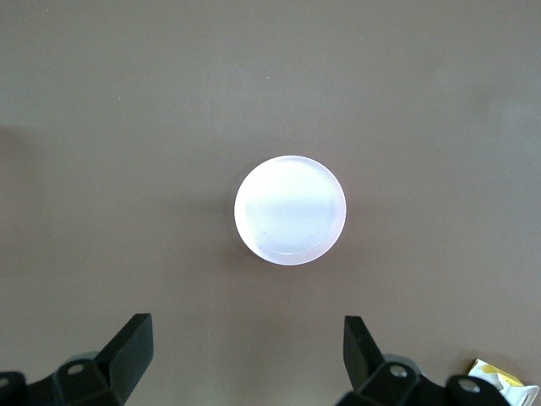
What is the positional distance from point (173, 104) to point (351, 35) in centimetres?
30.3

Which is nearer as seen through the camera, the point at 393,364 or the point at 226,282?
the point at 393,364

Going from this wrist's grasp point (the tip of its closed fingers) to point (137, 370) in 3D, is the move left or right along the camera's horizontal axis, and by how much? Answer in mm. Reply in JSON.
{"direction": "left", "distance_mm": 46}

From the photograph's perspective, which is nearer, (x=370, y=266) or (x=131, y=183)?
(x=131, y=183)

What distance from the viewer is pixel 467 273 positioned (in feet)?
1.934

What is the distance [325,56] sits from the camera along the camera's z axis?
1.704 feet

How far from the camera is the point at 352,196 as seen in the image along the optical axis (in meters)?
0.560

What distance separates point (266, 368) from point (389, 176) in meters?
0.417

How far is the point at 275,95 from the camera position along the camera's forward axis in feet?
1.732

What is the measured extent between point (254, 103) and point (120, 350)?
18.33 inches

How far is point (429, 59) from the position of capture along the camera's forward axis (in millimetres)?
524

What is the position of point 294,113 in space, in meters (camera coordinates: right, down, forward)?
(0.036, -0.148, 0.534)

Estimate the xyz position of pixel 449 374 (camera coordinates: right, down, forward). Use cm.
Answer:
(34.1, 32.7, 62.5)

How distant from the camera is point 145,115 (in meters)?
0.528

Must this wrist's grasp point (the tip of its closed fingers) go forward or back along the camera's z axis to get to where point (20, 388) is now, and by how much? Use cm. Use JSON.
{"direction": "back", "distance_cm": 6.1}

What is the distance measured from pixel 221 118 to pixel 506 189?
50.4cm

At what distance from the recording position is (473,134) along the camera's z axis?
546 mm

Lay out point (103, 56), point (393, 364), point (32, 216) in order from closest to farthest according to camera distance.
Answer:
point (393, 364)
point (103, 56)
point (32, 216)

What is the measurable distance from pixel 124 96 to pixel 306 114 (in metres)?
0.294

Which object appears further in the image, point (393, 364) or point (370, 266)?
point (370, 266)

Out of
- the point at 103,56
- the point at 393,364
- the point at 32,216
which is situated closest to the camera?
the point at 393,364

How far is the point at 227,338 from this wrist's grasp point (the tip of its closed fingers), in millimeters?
479

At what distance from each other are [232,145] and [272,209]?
0.125m

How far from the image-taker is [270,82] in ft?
1.720

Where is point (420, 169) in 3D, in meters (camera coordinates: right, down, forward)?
(0.252, -0.059, 0.555)

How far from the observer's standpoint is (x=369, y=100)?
1.748ft

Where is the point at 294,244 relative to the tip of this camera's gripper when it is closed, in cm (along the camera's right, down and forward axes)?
(4.9, 0.9, 40.5)
